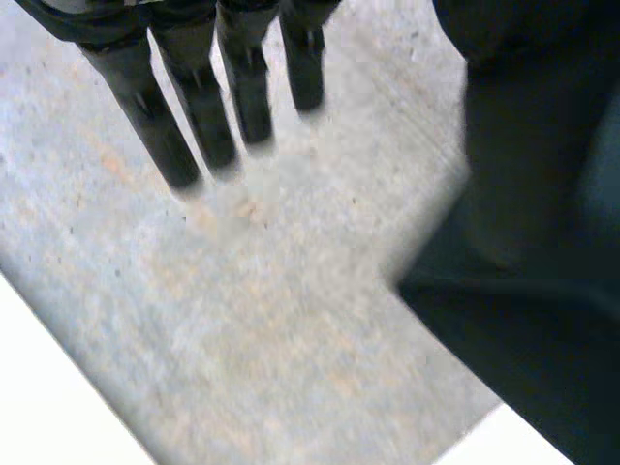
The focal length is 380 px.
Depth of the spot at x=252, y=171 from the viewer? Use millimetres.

521 millimetres

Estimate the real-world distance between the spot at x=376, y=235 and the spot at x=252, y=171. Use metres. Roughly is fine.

0.19 metres

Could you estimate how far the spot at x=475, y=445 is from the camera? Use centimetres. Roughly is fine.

45 centimetres

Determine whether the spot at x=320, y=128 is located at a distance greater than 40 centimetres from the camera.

yes

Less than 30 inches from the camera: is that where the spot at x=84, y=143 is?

yes

